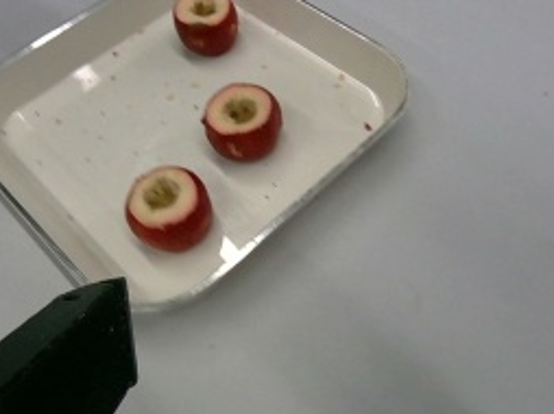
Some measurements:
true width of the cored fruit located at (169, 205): 29 mm.
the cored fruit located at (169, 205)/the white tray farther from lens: The white tray.
